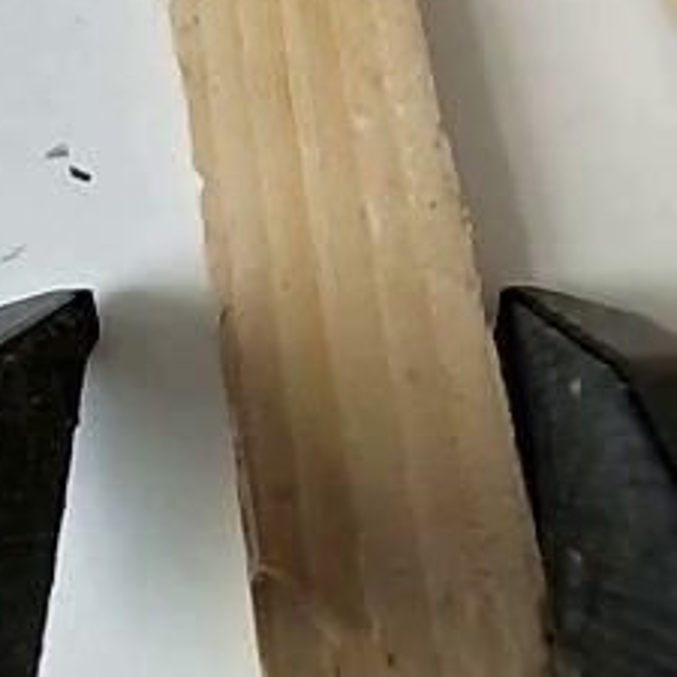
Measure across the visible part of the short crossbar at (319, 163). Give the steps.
Actual size ≈ 2.7 cm
Edge pixels: (199, 188), (446, 138)
Apparent size = √((446 - 199)² + (188 - 138)²) = 252 px
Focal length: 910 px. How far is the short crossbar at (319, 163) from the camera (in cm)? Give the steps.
Distance from the camera = focal length · actual size / apparent size = 910 · 2.7 / 252 = 9.8 cm
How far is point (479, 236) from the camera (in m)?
0.110
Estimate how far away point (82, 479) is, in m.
0.102
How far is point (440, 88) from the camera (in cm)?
11.5
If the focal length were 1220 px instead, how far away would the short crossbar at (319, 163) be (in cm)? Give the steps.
Distance from the camera = focal length · actual size / apparent size = 1220 · 2.7 / 252 = 13.1 cm
